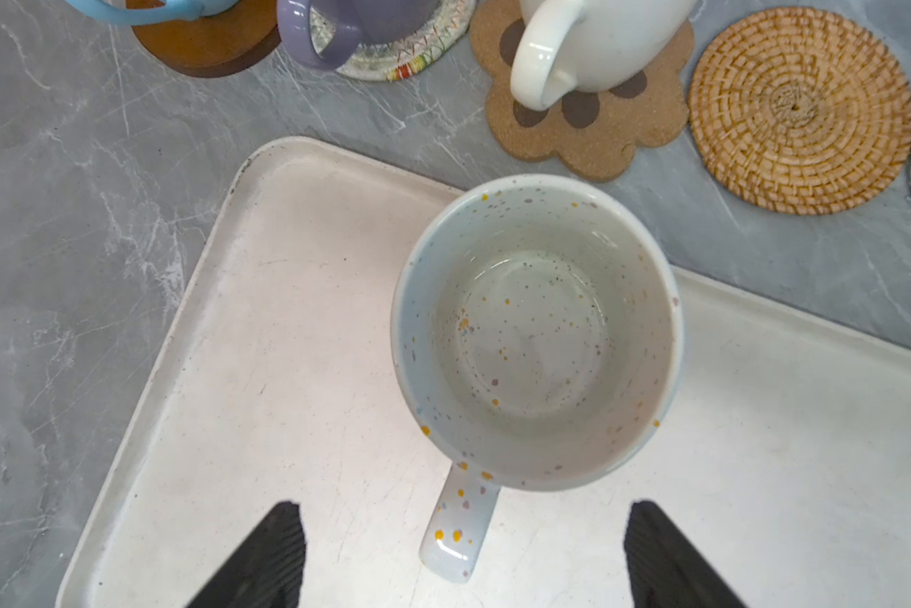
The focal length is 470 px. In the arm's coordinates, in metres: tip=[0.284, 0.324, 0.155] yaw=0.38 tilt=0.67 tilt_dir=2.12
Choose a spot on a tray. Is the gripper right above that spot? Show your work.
Tray: pixel (830, 460)
Going straight down, the gripper lands at: (487, 470)
Error right in the picture ≈ 0.148 m
Error up in the picture ≈ -0.013 m (measured in the arm's xy plane; from this camera angle, the point appears above the landing spot)
Picture right, in the arm's axes = (cos(yaw), sin(yaw)) = (cos(0.38), sin(0.38)) = (0.929, 0.371)
Picture up, in the arm's axes = (-sin(yaw), cos(yaw)) = (-0.371, 0.929)
Move = error right · picture right + error up · picture up = 0.148 · (0.929, 0.371) + (-0.013) · (-0.371, 0.929) = (0.142, 0.043) m
New position = tip + move = (0.284, 0.324) + (0.142, 0.043) = (0.426, 0.367) m
Length of the move = √(0.142² + 0.043²) = 0.148 m
Lined up (within 0.02 m)? 0.148 ≥ 0.02, so no
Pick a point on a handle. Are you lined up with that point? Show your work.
Handle: pixel (541, 85)
Going straight down, the gripper lands at: (487, 470)
Error right in the picture ≈ 0.020 m
Error up in the picture ≈ 0.120 m
Picture right, in the arm's axes = (cos(yaw), sin(yaw)) = (cos(0.38), sin(0.38)) = (0.929, 0.371)
Picture up, in the arm's axes = (-sin(yaw), cos(yaw)) = (-0.371, 0.929)
Move = error right · picture right + error up · picture up = 0.020 · (0.929, 0.371) + 0.120 · (-0.371, 0.929) = (-0.026, 0.119) m
New position = tip + move = (0.284, 0.324) + (-0.026, 0.119) = (0.258, 0.443) m
Length of the move = √((-0.026)² + 0.119²) = 0.122 m
Lined up (within 0.02 m)? 0.122 ≥ 0.02, so no
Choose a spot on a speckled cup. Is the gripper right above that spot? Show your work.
Speckled cup: pixel (537, 315)
Going straight down, the gripper lands at: (487, 470)
Error right in the picture ≈ 0.018 m
Error up in the picture ≈ 0.050 m
Picture right, in the arm's axes = (cos(yaw), sin(yaw)) = (cos(0.38), sin(0.38)) = (0.929, 0.371)
Picture up, in the arm's axes = (-sin(yaw), cos(yaw)) = (-0.371, 0.929)
Move = error right · picture right + error up · picture up = 0.018 · (0.929, 0.371) + 0.050 · (-0.371, 0.929) = (-0.002, 0.053) m
New position = tip + move = (0.284, 0.324) + (-0.002, 0.053) = (0.282, 0.377) m
Length of the move = √((-0.002)² + 0.053²) = 0.053 m
Lined up (within 0.02 m)? 0.053 ≥ 0.02, so no
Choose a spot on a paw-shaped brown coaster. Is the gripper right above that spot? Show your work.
Paw-shaped brown coaster: pixel (593, 128)
Going straight down, the gripper lands at: (487, 470)
Error right in the picture ≈ 0.050 m
Error up in the picture ≈ 0.141 m
Picture right, in the arm's axes = (cos(yaw), sin(yaw)) = (cos(0.38), sin(0.38)) = (0.929, 0.371)
Picture up, in the arm's axes = (-sin(yaw), cos(yaw)) = (-0.371, 0.929)
Move = error right · picture right + error up · picture up = 0.050 · (0.929, 0.371) + 0.141 · (-0.371, 0.929) = (-0.006, 0.150) m
New position = tip + move = (0.284, 0.324) + (-0.006, 0.150) = (0.278, 0.474) m
Length of the move = √((-0.006)² + 0.150²) = 0.150 m
Lined up (within 0.02 m)? 0.150 ≥ 0.02, so no
